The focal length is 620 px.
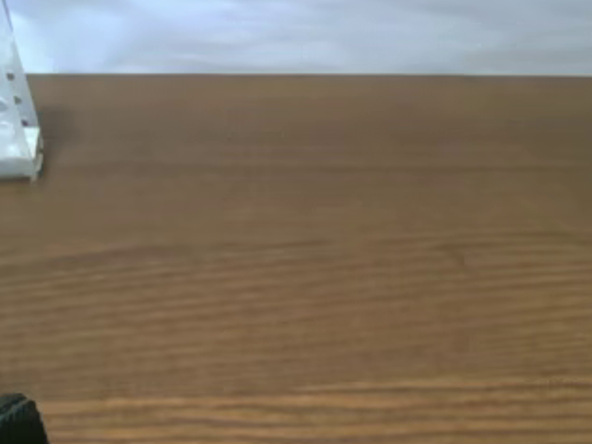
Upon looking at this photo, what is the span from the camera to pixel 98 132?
1.707 ft

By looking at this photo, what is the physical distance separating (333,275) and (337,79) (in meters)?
0.28

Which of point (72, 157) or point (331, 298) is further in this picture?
point (72, 157)

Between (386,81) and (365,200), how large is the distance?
0.21m

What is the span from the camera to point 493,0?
0.59 m

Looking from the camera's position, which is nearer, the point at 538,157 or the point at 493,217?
the point at 493,217

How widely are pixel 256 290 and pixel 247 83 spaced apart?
0.28 metres

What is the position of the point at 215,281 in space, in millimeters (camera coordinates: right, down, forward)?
(-48, 37, 380)

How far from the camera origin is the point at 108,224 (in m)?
0.42

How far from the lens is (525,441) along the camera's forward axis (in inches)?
11.45

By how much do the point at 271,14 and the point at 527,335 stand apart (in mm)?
387

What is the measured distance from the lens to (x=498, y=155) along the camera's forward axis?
0.50 metres

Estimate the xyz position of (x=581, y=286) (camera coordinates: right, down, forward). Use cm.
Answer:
(18.3, 4.2, 37.8)

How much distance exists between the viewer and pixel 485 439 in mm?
292

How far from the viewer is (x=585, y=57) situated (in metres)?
0.63

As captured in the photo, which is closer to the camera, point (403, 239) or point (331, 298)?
point (331, 298)

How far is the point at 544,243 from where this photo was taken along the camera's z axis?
1.353ft

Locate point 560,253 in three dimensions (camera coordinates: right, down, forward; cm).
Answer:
(18.1, 2.1, 40.5)

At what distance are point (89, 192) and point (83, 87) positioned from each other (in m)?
0.17

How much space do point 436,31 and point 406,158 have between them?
180mm

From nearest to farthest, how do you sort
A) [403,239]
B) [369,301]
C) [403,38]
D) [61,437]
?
[61,437], [369,301], [403,239], [403,38]

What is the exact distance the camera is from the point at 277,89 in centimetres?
58.8

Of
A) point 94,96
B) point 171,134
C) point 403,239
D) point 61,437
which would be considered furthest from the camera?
point 94,96
